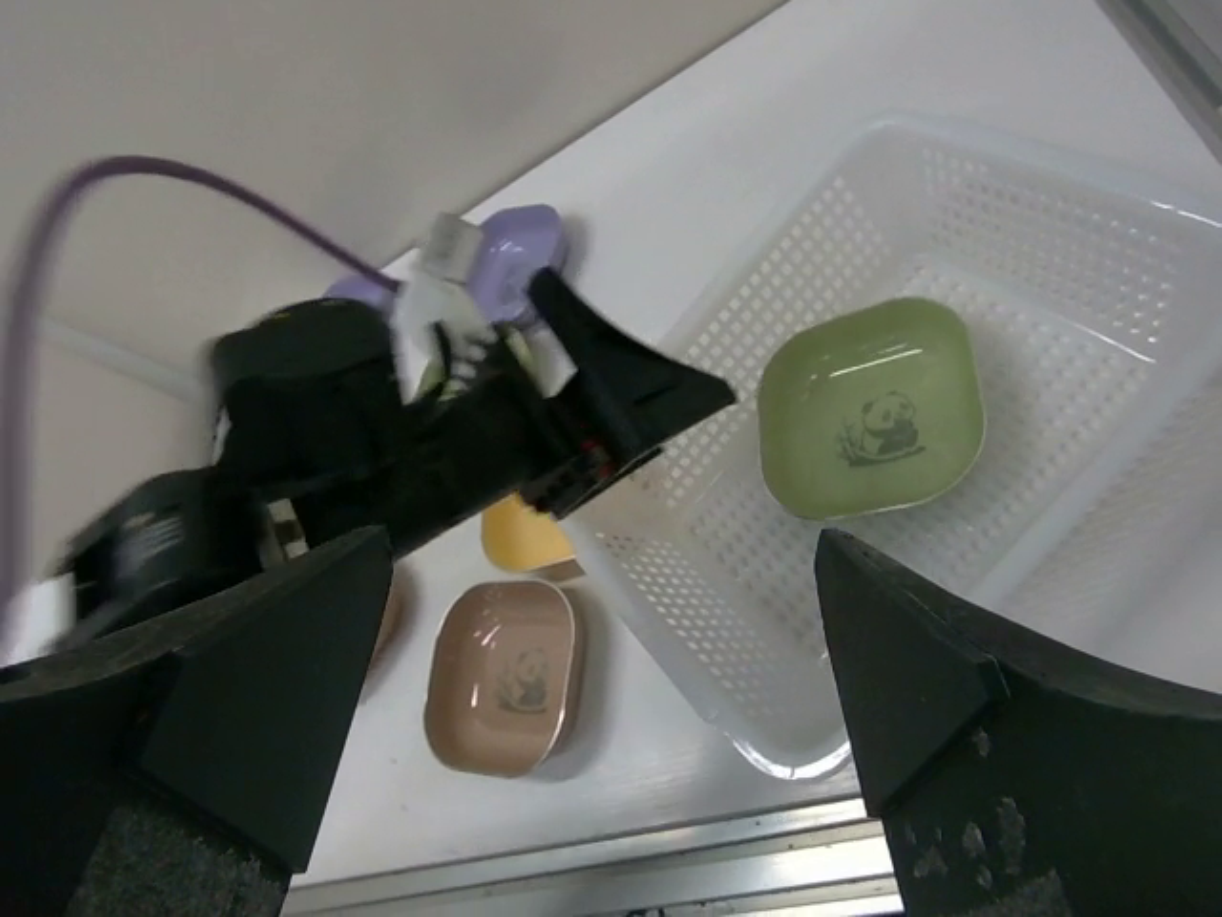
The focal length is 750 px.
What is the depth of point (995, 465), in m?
0.455
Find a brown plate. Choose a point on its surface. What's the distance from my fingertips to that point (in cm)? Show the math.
Where the fingertips would meet: pixel (598, 549), depth: about 14.9 cm
Brown plate: pixel (506, 654), depth: about 61.1 cm
Ahead = object depth - fingertip depth = 61.1 - 14.9 = 46.2 cm
Right of the fingertips: about -9.3 cm
Down from the fingertips: about 14.5 cm
Total distance = sqrt(ahead^2 + right^2 + down^2) = sqrt(46.2^2 + (-9.3)^2 + 14.5^2) = 49.3 cm
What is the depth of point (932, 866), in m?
0.093
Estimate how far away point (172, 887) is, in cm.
8.2
